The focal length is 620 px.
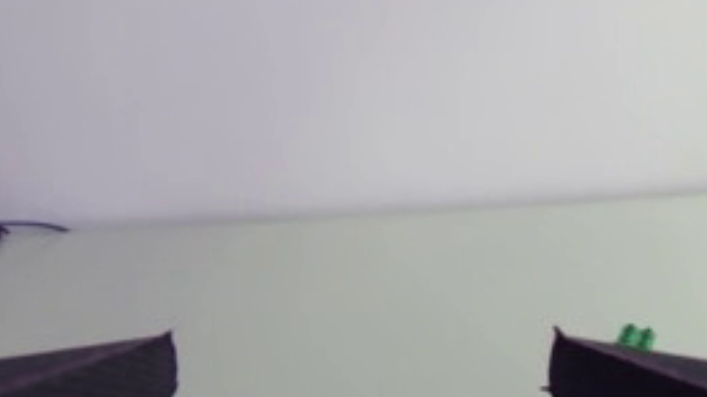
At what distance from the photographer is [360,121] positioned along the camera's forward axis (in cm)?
76.3

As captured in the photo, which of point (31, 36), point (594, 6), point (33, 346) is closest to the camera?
point (33, 346)

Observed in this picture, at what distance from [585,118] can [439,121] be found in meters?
0.20

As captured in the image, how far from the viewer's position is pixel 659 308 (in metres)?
0.55

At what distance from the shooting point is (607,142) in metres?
0.80

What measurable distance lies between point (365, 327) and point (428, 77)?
1.125 ft

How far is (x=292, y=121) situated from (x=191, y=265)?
21.6cm

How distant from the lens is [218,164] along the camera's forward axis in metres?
0.77

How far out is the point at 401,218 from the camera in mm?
785

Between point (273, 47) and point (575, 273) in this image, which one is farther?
point (273, 47)

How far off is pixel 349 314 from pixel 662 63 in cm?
55.6

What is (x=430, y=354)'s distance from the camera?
50.6cm

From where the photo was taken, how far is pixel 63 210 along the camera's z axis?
77.2cm

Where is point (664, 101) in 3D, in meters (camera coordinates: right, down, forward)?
(0.439, -0.135, 0.787)

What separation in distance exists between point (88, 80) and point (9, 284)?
26.9cm

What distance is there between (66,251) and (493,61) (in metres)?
0.59

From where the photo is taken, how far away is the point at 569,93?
2.531 ft

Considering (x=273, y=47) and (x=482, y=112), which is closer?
(x=273, y=47)

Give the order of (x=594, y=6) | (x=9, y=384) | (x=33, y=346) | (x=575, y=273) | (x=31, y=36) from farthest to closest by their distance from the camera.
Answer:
(x=594, y=6) → (x=31, y=36) → (x=575, y=273) → (x=33, y=346) → (x=9, y=384)

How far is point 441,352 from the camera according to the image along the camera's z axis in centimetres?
50.9

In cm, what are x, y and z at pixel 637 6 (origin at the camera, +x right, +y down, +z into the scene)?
(38.0, -25.5, 73.6)

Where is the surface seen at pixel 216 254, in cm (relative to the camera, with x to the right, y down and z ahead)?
(-15.8, 6.4, 70.0)

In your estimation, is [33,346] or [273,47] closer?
[33,346]
